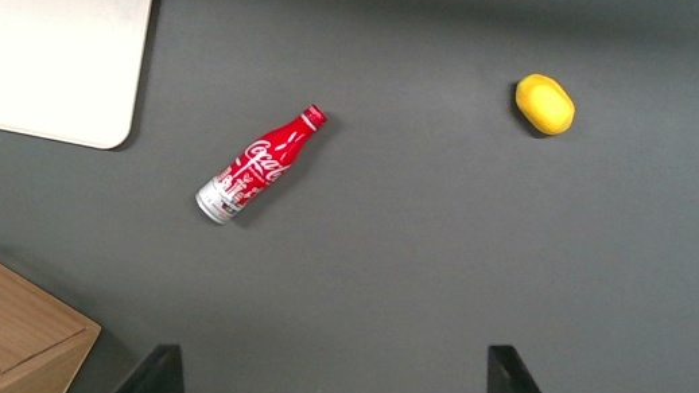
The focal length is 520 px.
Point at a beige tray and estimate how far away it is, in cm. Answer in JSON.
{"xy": [31, 28], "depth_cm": 67.8}
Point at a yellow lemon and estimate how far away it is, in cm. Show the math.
Position in the image: (546, 104)
Edge pixels: (523, 79), (565, 131)
Apparent span = √((565 - 523)² + (131 - 79)²) = 67 px
Physical span ≈ 8.5 cm
Depth = focal length · physical span / apparent span = 520 · 8.5 / 67 = 66.0 cm
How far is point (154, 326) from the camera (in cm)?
69.8
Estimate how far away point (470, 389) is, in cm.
69.5
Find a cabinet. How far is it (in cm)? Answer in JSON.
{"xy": [4, 360], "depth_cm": 55.2}
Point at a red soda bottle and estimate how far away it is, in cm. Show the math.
Position in the image: (260, 166)
Edge pixels: (205, 213), (322, 111)
Apparent span = √((322 - 205)² + (213 - 111)²) = 155 px
Physical span ≈ 19.5 cm
Depth = focal length · physical span / apparent span = 520 · 19.5 / 155 = 65.4 cm
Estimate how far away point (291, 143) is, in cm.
64.8
